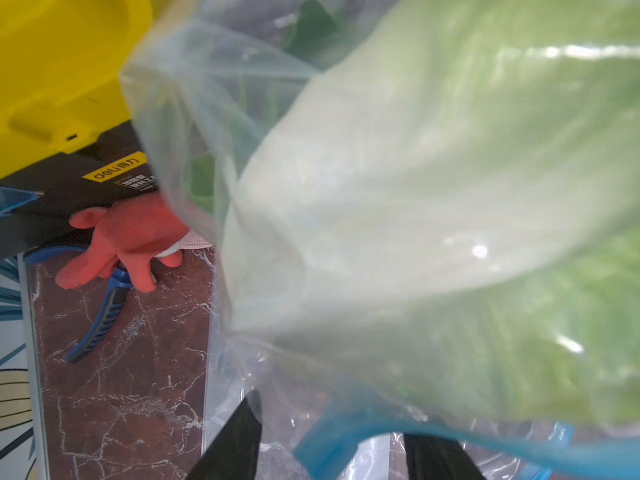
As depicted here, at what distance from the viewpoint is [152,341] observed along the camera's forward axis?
0.996ft

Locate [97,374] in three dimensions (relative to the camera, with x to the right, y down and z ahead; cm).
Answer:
(-23.6, 13.4, 31.5)

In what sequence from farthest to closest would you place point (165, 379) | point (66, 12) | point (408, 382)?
point (165, 379), point (66, 12), point (408, 382)

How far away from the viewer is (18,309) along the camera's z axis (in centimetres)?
39.9

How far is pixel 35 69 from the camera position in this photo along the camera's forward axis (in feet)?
0.443

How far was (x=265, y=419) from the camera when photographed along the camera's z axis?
0.339 ft

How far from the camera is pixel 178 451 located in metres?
0.289

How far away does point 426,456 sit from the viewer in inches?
2.73

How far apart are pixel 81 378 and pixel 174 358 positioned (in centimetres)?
11.4

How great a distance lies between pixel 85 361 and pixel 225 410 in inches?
6.65

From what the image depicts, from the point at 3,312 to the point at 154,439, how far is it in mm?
273

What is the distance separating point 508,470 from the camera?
22.3 centimetres

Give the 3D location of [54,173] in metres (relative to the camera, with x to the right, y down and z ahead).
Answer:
(-0.176, -0.042, 0.197)

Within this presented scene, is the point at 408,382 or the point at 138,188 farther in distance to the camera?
the point at 138,188

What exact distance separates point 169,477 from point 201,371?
0.102 metres

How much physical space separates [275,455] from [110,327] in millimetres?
209

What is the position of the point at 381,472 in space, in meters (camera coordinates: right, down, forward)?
(0.053, 0.187, 0.244)

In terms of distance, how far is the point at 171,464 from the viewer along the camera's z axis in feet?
0.951

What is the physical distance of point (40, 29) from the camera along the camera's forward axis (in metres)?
0.124

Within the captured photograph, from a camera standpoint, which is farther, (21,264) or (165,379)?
(21,264)

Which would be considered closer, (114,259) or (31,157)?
(31,157)

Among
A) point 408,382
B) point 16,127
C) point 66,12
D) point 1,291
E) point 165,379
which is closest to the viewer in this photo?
point 408,382

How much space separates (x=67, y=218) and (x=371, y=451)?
34.5 cm
